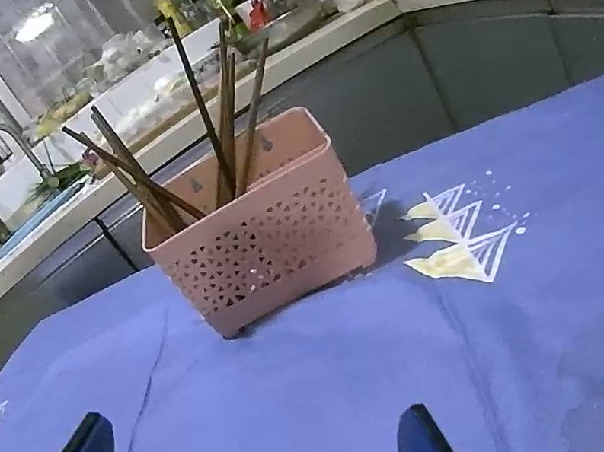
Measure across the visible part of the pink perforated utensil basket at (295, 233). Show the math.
Real size: about 15.6 cm
Edges: (165, 272), (346, 179)
Size in the image = sqrt((346 - 165)^2 + (272 - 179)^2) = 203 px
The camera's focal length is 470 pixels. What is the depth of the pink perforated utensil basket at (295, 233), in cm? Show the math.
Depth = focal length * real size / size in the image = 470 * 15.6 / 203 = 36.1 cm
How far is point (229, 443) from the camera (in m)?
0.313
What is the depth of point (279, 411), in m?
0.310
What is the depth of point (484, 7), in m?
0.615
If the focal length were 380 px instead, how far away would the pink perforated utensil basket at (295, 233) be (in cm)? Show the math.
Depth = focal length * real size / size in the image = 380 * 15.6 / 203 = 29.2 cm
